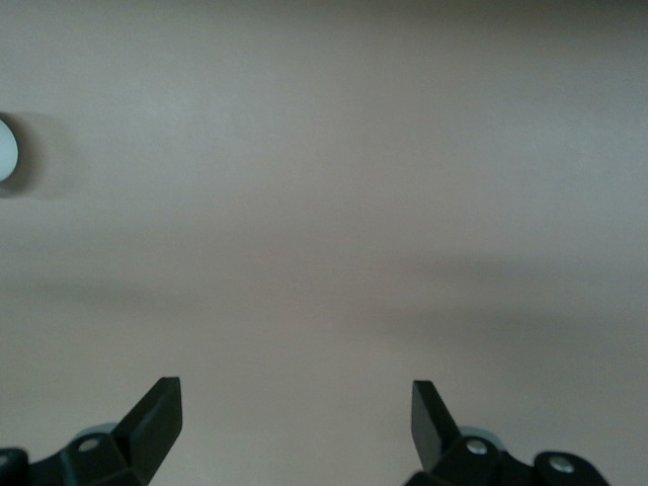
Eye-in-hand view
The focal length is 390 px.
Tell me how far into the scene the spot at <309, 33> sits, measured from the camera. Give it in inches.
19.8 in
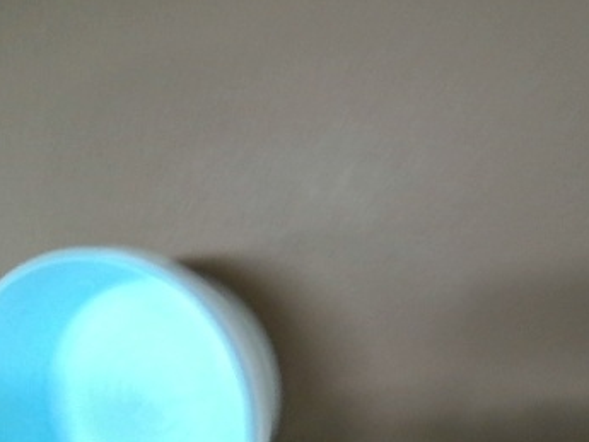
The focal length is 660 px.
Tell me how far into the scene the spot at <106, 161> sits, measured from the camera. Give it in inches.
11.7 in
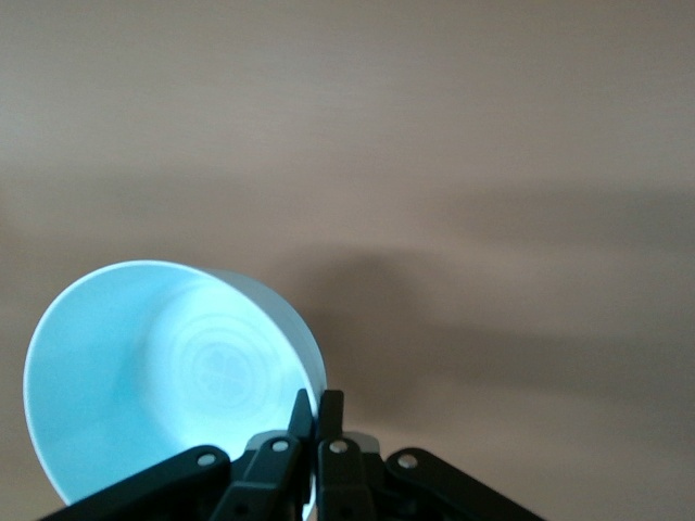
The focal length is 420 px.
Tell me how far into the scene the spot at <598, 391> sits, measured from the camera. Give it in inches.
9.3 in
